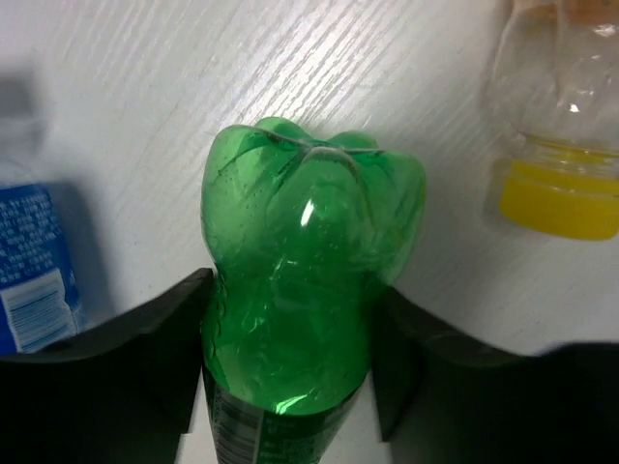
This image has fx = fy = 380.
How far apart sideways are the gripper tips and the green plastic bottle at (309, 242), and in what direction, in centimetres?
0.7 to the right
In the left-right direction, how far is the blue-labelled bottle at (29, 261) from the fingers, in centimetres?
9.2 to the left
Estimate the distance from the camera to the green plastic bottle at (309, 242). [centimetres]
9.2
